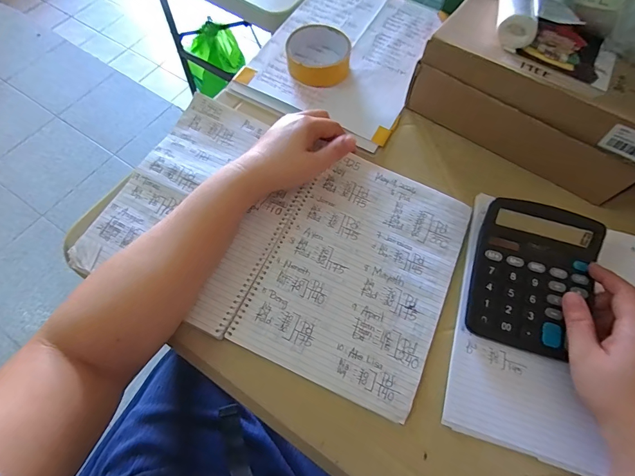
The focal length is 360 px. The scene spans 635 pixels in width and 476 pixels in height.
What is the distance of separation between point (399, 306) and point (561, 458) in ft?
0.61

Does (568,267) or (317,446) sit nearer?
(317,446)

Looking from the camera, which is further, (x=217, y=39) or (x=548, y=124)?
(x=217, y=39)

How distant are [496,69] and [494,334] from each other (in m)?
0.27

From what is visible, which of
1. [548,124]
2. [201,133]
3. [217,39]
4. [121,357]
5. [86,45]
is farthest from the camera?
[86,45]

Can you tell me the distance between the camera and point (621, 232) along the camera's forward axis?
40.5cm

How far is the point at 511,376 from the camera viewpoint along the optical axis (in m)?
0.34

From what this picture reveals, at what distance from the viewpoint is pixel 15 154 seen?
1270 mm

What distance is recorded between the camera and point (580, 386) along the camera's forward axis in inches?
12.18

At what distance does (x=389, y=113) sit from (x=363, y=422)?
1.185ft

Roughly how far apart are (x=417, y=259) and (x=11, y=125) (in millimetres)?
1567

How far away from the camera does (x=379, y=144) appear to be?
0.45 m

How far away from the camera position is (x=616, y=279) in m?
0.33

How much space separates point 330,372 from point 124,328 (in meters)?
0.18

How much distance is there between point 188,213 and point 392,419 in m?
0.27

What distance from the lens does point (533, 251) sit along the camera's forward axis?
0.37 m

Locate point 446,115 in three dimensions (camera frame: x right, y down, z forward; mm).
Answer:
(160, -153, 448)

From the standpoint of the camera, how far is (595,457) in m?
0.31

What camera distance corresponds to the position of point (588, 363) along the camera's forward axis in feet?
1.00

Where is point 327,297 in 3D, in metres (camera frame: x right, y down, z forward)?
(0.010, 0.061, 0.368)

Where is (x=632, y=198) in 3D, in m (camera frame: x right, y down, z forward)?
(0.371, -0.047, 0.423)

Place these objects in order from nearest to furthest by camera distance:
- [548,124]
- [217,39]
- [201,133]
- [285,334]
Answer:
[285,334] → [548,124] → [201,133] → [217,39]
